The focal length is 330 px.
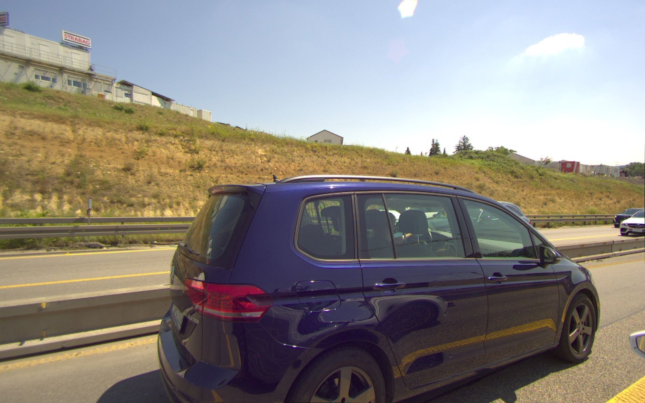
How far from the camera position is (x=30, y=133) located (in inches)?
644

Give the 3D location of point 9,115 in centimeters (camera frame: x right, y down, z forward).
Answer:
(-1614, -437, 1691)

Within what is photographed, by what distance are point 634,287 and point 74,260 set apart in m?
11.5

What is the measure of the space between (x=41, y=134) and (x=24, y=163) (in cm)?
273

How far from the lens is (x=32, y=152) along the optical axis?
15.2 metres

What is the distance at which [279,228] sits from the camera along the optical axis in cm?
313

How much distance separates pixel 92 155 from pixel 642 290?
67.6 feet

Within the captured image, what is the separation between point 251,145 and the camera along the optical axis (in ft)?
77.2

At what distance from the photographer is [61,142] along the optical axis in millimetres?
16531

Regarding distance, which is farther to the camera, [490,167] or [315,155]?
[490,167]

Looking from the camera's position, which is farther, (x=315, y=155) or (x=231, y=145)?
(x=315, y=155)

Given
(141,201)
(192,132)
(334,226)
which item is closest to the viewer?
(334,226)

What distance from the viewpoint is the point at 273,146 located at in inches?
955

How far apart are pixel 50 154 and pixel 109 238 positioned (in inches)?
330

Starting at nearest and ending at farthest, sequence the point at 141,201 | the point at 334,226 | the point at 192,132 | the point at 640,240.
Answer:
the point at 334,226, the point at 640,240, the point at 141,201, the point at 192,132

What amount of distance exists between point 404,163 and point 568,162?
157 feet

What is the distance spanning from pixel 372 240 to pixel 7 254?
34.3 feet

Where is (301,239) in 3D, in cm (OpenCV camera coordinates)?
(-21, 31, 296)

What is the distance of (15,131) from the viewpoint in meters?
16.0

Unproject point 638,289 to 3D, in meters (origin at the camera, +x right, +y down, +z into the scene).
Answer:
(5.56, 1.46, 5.87)

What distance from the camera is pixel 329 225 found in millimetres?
2249

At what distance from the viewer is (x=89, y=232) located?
1049 centimetres

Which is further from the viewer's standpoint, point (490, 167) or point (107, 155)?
point (490, 167)
